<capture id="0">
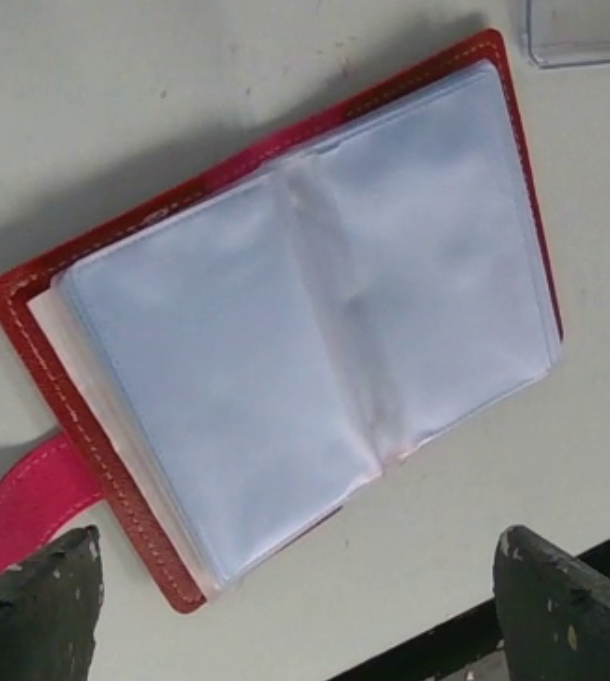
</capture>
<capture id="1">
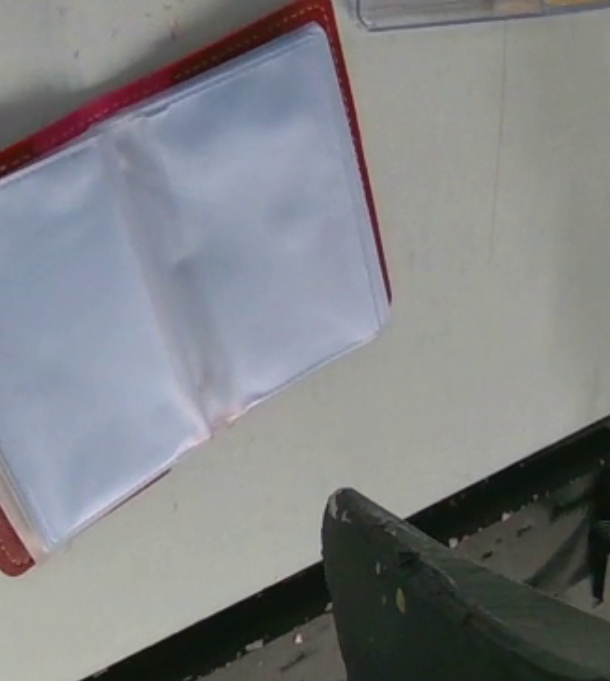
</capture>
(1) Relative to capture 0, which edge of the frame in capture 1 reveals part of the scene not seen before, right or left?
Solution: right
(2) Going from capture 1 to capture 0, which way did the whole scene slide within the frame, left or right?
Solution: right
